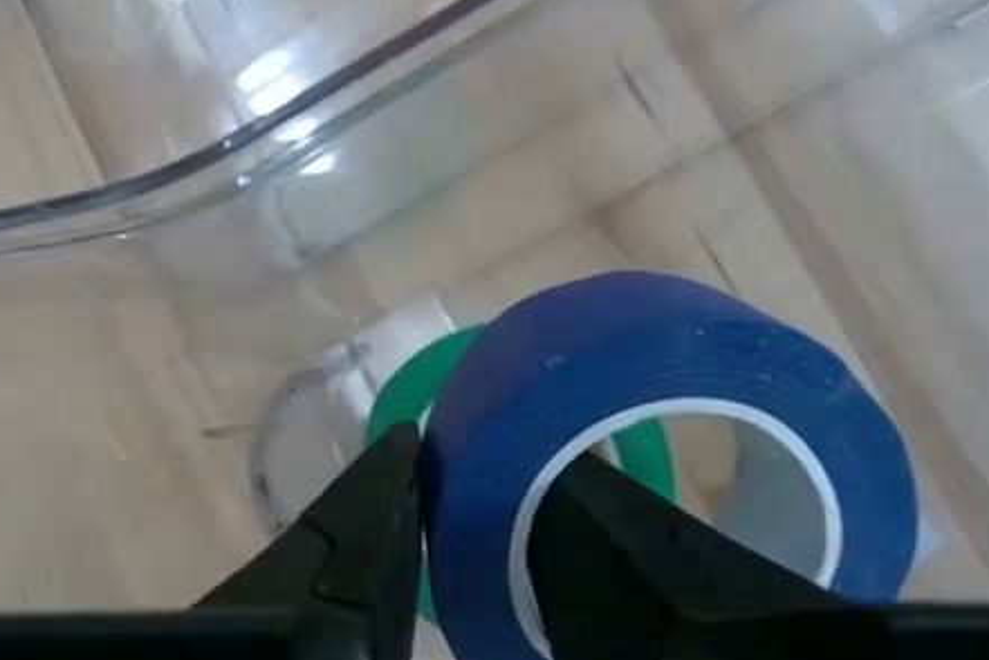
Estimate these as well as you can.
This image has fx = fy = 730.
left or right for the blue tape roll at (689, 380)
right
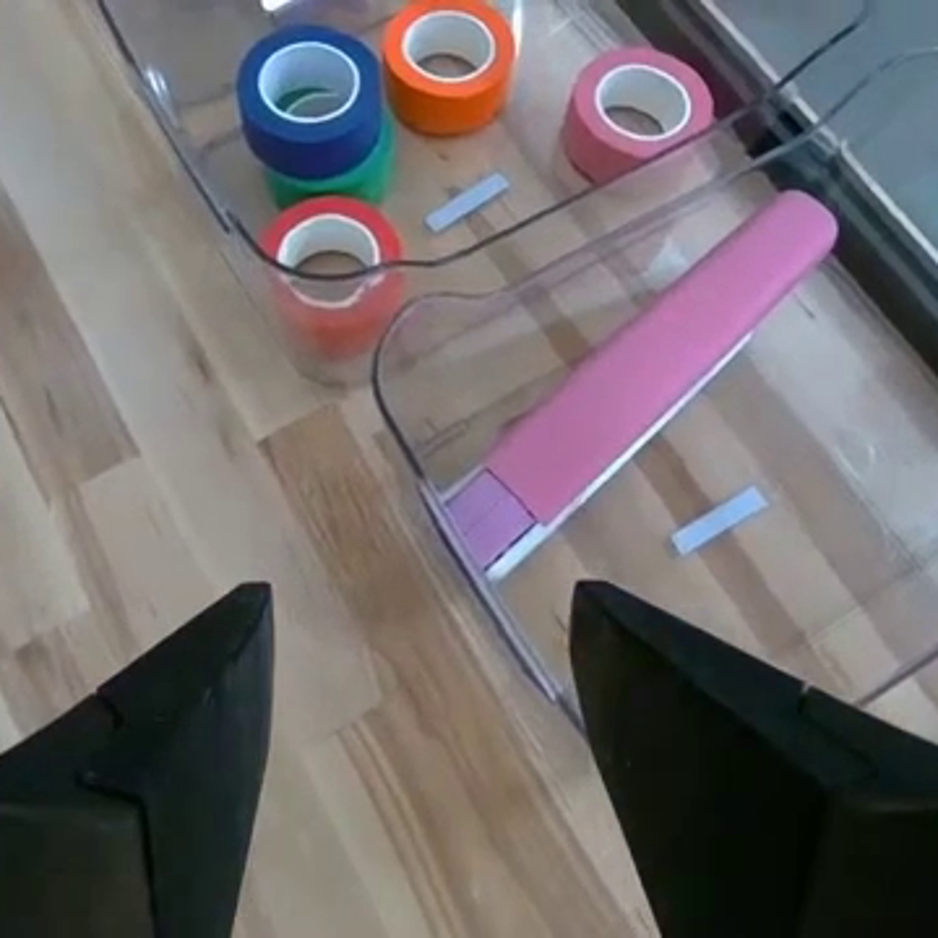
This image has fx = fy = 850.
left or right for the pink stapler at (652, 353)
right
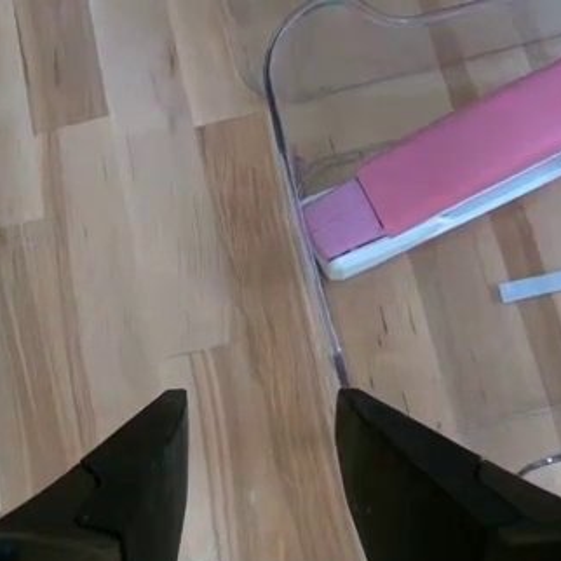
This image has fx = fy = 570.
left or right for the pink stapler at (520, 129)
right
